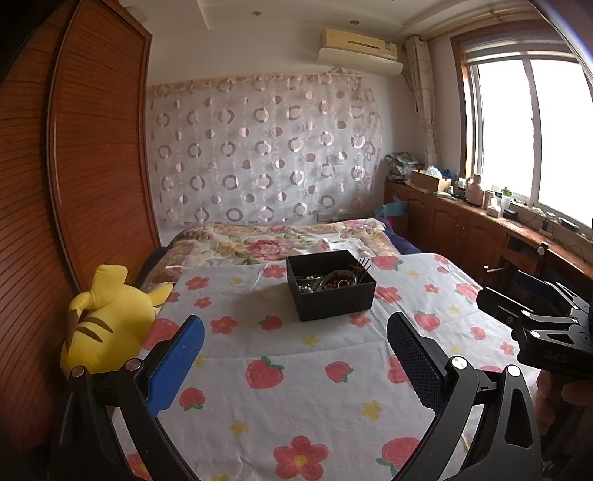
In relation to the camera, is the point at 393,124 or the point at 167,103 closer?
the point at 167,103

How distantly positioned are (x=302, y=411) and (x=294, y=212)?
2106 mm

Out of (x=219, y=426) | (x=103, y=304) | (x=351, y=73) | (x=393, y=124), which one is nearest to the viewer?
(x=219, y=426)

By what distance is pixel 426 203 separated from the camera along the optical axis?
165.0 centimetres

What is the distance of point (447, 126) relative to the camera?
1.585 metres

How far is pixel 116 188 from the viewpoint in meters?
0.767

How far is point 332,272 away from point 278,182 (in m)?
1.831

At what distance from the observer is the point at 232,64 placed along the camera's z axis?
1.533m

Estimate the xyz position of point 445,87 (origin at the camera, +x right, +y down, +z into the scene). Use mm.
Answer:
(1437, -1581, 1396)

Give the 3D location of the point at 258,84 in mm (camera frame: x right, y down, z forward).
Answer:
(-348, -1541, 1660)

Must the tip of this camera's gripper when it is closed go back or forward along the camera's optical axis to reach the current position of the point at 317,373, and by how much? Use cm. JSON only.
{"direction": "forward", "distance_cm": 13.0}

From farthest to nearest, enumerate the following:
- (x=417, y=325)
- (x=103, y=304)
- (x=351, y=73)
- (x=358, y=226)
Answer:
(x=351, y=73), (x=358, y=226), (x=103, y=304), (x=417, y=325)

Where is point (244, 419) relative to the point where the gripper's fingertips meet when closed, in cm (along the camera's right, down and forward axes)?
(-5.7, 15.1, 6.8)

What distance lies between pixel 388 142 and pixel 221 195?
1791 mm

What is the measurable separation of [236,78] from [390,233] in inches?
74.37

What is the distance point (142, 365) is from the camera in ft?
0.201

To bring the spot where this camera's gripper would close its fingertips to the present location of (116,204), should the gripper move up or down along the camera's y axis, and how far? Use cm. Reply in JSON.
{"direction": "up", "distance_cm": 24.6}

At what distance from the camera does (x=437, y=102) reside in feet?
5.191

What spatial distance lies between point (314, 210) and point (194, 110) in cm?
155.5

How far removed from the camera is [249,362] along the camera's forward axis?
27.7 centimetres

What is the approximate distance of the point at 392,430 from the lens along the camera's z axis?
0.175 m

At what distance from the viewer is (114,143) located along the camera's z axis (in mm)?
694

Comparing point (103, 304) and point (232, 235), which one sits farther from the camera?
point (232, 235)

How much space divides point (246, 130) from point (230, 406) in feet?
6.900

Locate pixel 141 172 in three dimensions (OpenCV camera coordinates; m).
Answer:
(-0.843, -0.432, 0.980)

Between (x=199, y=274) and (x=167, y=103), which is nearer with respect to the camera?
(x=199, y=274)

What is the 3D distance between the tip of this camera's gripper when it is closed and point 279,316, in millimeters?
246
